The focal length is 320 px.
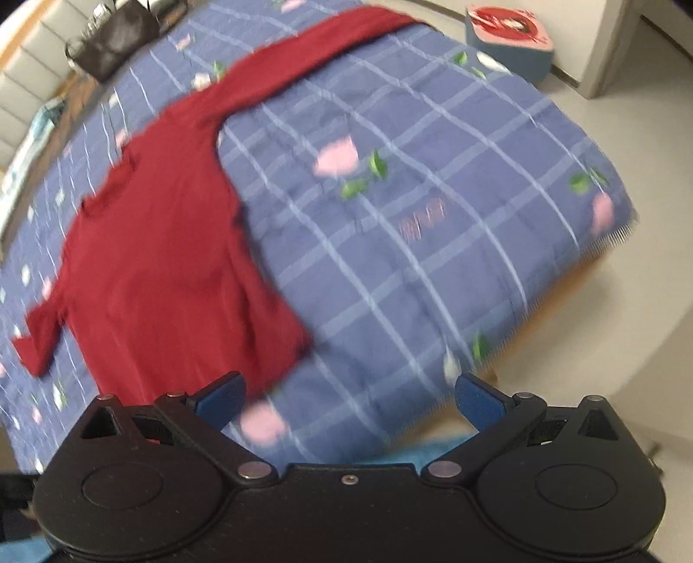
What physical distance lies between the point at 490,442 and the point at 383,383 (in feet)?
0.704

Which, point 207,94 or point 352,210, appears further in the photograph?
point 207,94

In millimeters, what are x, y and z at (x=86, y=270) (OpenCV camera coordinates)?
(-449, -48, 414)

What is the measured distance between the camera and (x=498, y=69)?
295 millimetres

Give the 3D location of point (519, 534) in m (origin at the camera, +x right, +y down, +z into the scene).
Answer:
(0.027, 0.037, 0.036)

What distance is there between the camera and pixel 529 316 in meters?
0.266

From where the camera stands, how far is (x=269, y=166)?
0.351m

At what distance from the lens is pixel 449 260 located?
268 mm

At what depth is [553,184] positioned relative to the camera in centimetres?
24.5

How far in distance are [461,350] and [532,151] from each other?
0.677 ft

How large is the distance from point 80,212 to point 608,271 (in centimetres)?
122.4

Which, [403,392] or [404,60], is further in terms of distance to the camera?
[404,60]

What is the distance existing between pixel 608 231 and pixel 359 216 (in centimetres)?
25.9

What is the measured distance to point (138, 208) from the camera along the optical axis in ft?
1.305

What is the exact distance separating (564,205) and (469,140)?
0.372 feet

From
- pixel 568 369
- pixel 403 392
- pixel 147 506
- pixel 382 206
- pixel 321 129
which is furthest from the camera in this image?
pixel 568 369

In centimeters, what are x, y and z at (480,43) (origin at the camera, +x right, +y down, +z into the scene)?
(37.5, -73.7, 66.1)

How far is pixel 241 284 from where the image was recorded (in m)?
0.303

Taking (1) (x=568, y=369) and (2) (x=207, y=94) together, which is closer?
(2) (x=207, y=94)

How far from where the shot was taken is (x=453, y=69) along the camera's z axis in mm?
307

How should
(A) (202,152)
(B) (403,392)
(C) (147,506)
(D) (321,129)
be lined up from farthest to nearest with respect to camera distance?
(A) (202,152) > (D) (321,129) > (B) (403,392) > (C) (147,506)

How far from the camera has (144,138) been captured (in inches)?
16.84

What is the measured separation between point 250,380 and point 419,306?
169 mm
